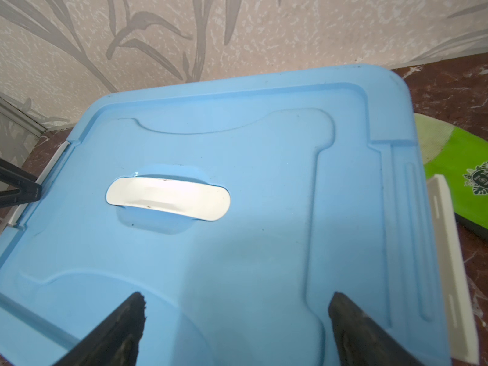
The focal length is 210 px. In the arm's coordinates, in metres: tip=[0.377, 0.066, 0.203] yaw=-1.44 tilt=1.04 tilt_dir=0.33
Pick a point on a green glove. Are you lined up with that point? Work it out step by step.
Green glove: pixel (471, 177)
Where the gripper would land, going straight down: (244, 304)
Offset right in the picture ≈ 0.238 m
Offset up in the picture ≈ 0.125 m
Picture right, in the arm's axes = (cos(yaw), sin(yaw)) = (cos(-1.44), sin(-1.44)) = (0.130, -0.991)
Picture up, in the arm's axes = (-sin(yaw), cos(yaw)) = (0.991, 0.130)
Move = offset right * picture right + offset up * picture up = 0.238 * (0.130, -0.991) + 0.125 * (0.991, 0.130) = (0.155, -0.220) m
Goal = tip + move = (0.377, 0.066) + (0.155, -0.220) = (0.532, -0.154) m
Distance to move = sqrt(0.155^2 + (-0.220)^2) = 0.269 m
Lined up (within 0.02 m)? 0.269 >= 0.02, so no
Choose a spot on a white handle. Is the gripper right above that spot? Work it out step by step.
White handle: pixel (168, 197)
Where the gripper would land, going straight down: (244, 304)
Offset right in the picture ≈ -0.056 m
Offset up in the picture ≈ 0.067 m
Picture right, in the arm's axes = (cos(yaw), sin(yaw)) = (cos(-1.44), sin(-1.44)) = (0.130, -0.991)
Picture up, in the arm's axes = (-sin(yaw), cos(yaw)) = (0.991, 0.130)
Move = offset right * picture right + offset up * picture up = -0.056 * (0.130, -0.991) + 0.067 * (0.991, 0.130) = (0.059, 0.064) m
Goal = tip + move = (0.377, 0.066) + (0.059, 0.064) = (0.436, 0.130) m
Distance to move = sqrt(0.059^2 + 0.064^2) = 0.087 m
Lined up (within 0.02 m)? 0.087 >= 0.02, so no
